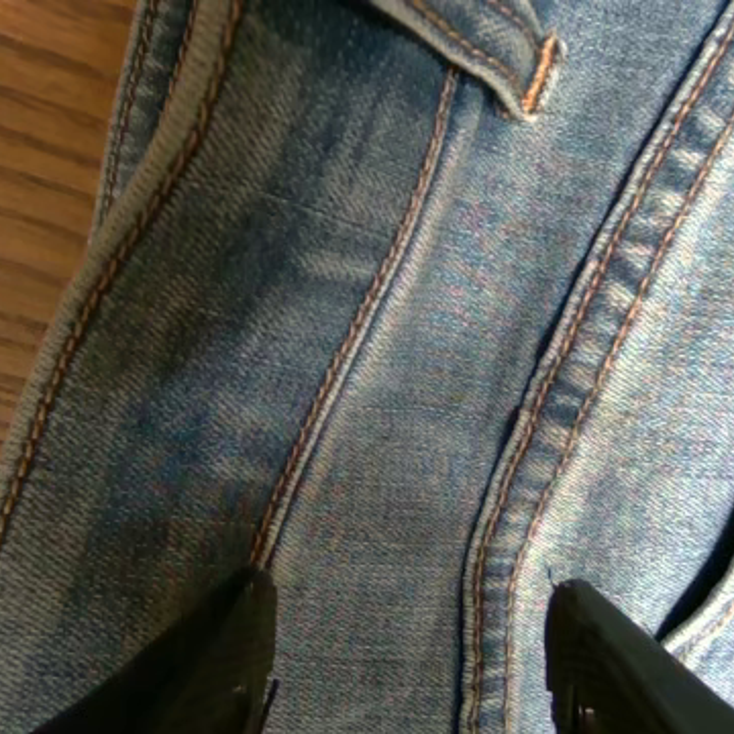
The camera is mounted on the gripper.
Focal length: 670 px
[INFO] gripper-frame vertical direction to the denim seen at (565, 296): Up.
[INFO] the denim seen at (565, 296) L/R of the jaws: Right.
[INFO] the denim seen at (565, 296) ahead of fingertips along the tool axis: 3.4 centimetres.
